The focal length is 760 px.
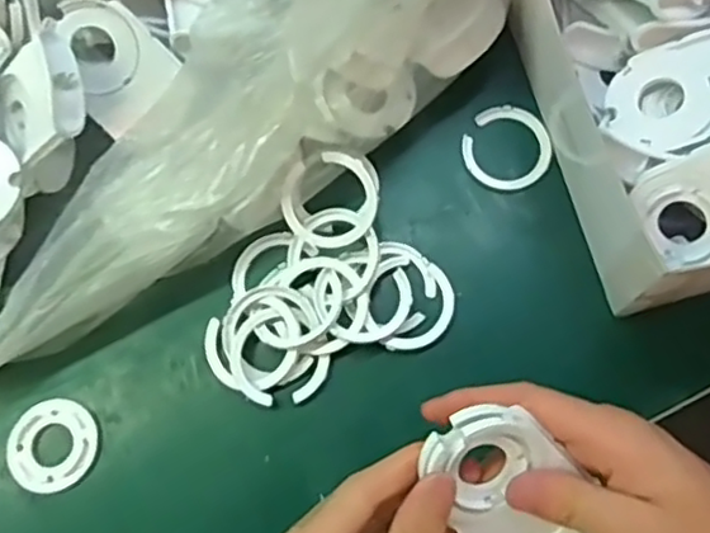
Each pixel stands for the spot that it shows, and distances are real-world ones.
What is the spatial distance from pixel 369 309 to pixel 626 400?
0.470 feet

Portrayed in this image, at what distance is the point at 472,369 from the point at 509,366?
2.0cm

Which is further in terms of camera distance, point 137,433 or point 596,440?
point 137,433

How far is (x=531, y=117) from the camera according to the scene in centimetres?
43.6

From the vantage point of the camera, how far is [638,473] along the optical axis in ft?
0.985

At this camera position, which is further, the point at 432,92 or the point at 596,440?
the point at 432,92

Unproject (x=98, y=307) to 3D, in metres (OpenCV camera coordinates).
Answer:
(-0.128, 0.019, 0.402)

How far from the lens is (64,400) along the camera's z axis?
0.419 meters

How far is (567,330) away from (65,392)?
0.267 metres

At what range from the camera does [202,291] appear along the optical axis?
449 mm

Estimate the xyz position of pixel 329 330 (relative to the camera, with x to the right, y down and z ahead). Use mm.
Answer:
(-12, 32, 405)

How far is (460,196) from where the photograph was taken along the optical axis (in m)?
0.432

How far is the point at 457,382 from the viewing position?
0.402 m

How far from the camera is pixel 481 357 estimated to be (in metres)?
0.406

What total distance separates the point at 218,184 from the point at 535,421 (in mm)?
184

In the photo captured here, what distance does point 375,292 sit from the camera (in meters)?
0.417

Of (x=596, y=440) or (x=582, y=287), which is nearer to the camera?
(x=596, y=440)

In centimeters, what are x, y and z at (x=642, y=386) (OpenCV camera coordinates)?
(15.2, 6.2, 39.7)

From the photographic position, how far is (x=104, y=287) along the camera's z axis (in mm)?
393

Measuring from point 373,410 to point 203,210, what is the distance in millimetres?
134

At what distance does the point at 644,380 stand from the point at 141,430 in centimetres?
26.4
